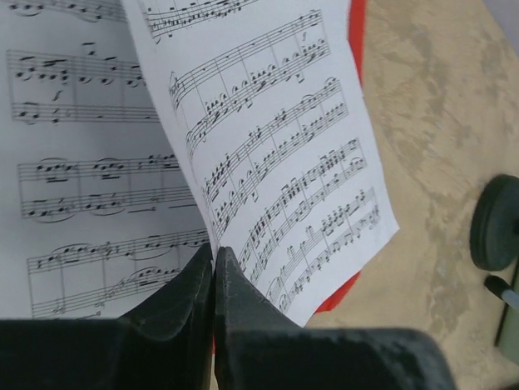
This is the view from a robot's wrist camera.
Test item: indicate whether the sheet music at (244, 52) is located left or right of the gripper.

right

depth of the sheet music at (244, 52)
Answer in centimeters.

18.8

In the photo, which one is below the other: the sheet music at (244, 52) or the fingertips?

the fingertips

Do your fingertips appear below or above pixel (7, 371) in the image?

above

